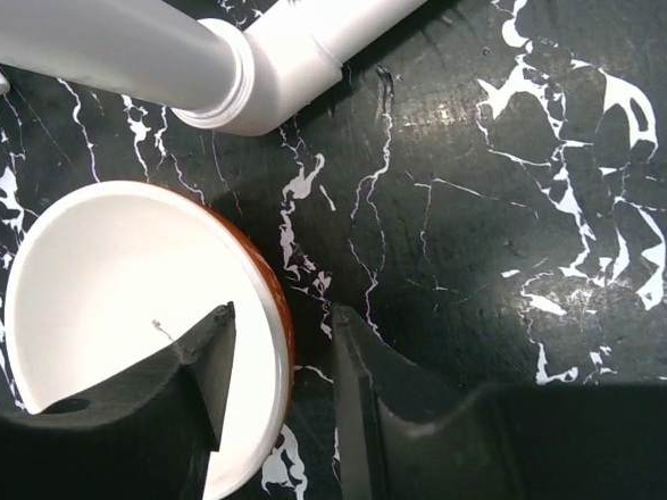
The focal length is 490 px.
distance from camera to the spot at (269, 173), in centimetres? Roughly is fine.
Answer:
20
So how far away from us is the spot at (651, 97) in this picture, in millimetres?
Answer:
164
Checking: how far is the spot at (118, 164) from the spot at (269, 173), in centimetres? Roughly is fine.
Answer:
8
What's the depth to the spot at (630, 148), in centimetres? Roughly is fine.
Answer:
17
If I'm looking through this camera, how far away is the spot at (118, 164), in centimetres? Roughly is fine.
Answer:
22
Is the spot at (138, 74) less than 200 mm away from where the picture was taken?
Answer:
yep
